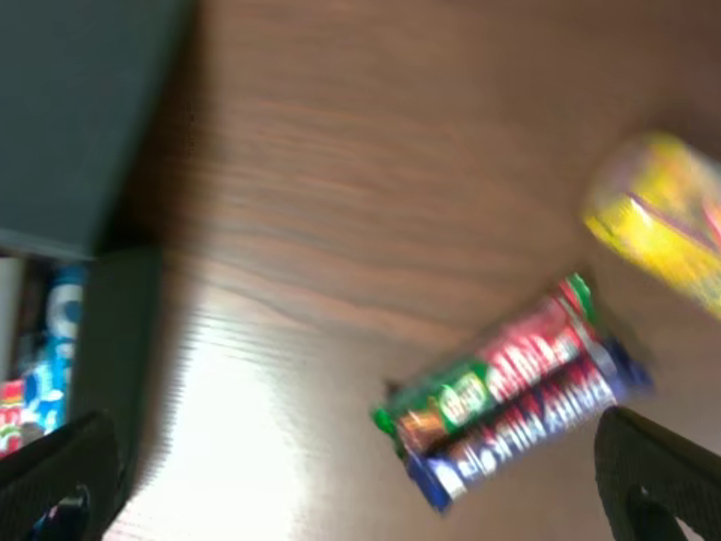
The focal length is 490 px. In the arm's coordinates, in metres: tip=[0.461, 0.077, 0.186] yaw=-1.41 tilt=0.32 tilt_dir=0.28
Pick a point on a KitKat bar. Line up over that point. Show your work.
KitKat bar: pixel (543, 338)
Going straight down, the gripper lands at: (364, 290)
Offset right in the picture ≈ 0.100 m
Offset up in the picture ≈ -0.023 m
Picture right, in the arm's axes = (cos(yaw), sin(yaw)) = (cos(-1.41), sin(-1.41)) = (0.160, -0.987)
Picture up, in the arm's axes = (-sin(yaw), cos(yaw)) = (0.987, 0.160)
Move = offset right · picture right + offset up · picture up = 0.100 · (0.160, -0.987) + (-0.023) · (0.987, 0.160) = (-0.007, -0.102) m
Goal = tip + move = (0.461, 0.077) + (-0.007, -0.102) = (0.454, -0.025) m
Distance to move = √((-0.007)² + (-0.102)²) = 0.102 m
Lined up before moving (within 0.02 m)? 0.102 ≥ 0.02, so no
